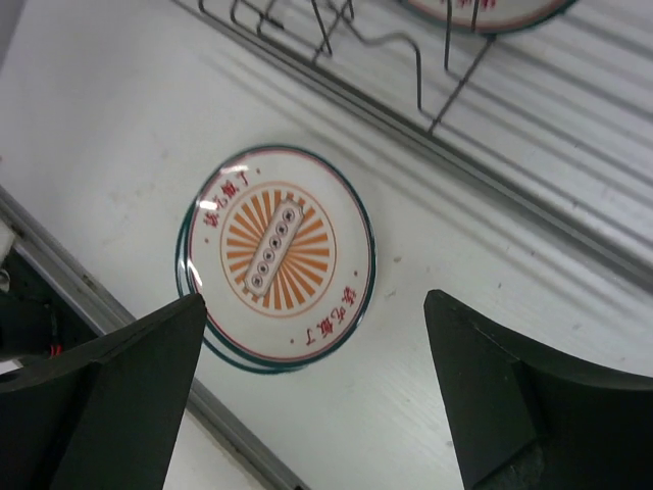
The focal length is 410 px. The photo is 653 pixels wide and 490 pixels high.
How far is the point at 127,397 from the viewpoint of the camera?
0.092 metres

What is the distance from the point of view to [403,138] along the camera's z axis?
30.6 centimetres

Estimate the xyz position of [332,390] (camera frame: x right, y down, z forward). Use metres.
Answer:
(0.003, 0.118, 0.333)

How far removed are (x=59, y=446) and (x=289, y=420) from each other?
0.302 m

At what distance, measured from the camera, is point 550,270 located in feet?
0.892

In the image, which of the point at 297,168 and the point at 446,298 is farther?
the point at 297,168

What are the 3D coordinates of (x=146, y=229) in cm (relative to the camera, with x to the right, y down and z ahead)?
(-18.3, -1.9, 40.4)

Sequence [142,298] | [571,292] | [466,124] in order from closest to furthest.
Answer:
[571,292], [466,124], [142,298]

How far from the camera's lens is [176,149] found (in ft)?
1.274

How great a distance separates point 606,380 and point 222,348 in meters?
0.342

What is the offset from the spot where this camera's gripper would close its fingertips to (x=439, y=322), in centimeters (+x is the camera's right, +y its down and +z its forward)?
(4.2, 0.5, -1.7)

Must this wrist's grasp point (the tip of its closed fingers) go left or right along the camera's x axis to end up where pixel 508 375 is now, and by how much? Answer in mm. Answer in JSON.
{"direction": "right", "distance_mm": 42}

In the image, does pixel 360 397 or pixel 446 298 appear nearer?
pixel 446 298

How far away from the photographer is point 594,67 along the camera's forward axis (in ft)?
0.851

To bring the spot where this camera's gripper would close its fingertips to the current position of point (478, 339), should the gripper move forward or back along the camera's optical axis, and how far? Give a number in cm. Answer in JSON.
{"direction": "back", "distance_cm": 5.1}

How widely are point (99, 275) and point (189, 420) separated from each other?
18.2cm

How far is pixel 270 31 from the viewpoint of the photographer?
346 mm

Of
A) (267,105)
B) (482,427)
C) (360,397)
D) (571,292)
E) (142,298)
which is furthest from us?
(142,298)

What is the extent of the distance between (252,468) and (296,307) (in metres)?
0.160

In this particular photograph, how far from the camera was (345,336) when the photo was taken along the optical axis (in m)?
0.302

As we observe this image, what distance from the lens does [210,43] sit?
0.371m

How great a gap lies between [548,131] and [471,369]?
230 millimetres

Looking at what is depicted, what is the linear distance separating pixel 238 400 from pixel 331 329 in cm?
12.7

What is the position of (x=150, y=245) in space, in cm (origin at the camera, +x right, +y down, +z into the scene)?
(-17.8, -0.2, 40.2)

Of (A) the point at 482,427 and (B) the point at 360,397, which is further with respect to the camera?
(B) the point at 360,397

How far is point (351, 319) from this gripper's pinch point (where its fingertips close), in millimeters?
158

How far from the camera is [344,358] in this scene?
32.8 cm
